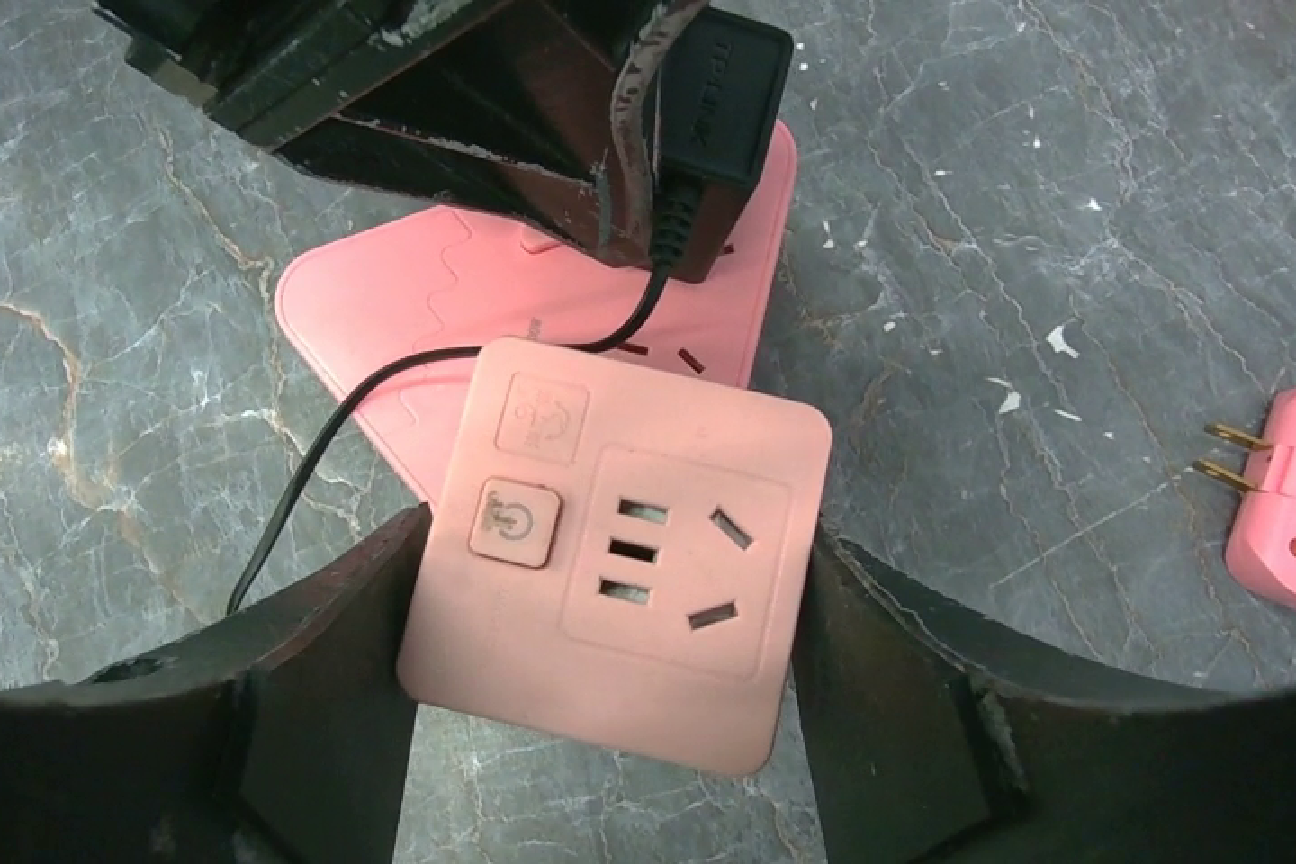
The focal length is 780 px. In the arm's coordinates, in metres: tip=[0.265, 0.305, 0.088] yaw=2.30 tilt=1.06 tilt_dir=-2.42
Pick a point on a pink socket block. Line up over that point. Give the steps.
Pink socket block: pixel (607, 603)
Going straight down, the gripper lands at: (608, 521)
Offset right in the image: about 0.000 m
Offset up in the image: about -0.015 m
Image right, in the arm's axes = (cos(yaw), sin(yaw)) = (cos(2.30), sin(2.30)) = (-0.666, 0.746)
Image up, in the arm's axes = (-sin(yaw), cos(yaw)) = (-0.746, -0.666)
Move = offset right * image right + offset up * image up = 0.000 * (-0.666, 0.746) + (-0.015) * (-0.746, -0.666) = (0.011, 0.010) m
New position = tip + move = (0.265, 0.305) + (0.011, 0.010) = (0.276, 0.315) m
Distance to move = sqrt(0.011^2 + 0.010^2) = 0.015 m
Already lined up (within 0.02 m)? 0.015 < 0.02, so yes
